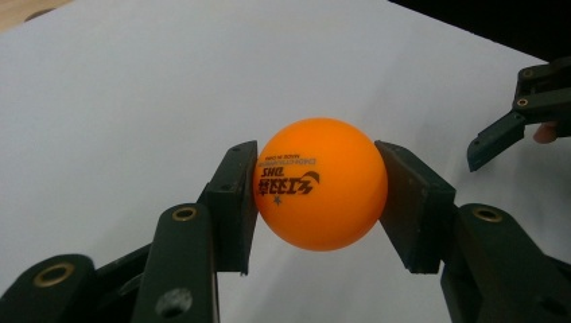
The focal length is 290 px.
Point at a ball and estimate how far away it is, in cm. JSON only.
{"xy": [321, 185], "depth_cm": 8.2}
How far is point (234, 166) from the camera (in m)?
0.088
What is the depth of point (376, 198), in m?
0.087
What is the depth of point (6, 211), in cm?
16.2
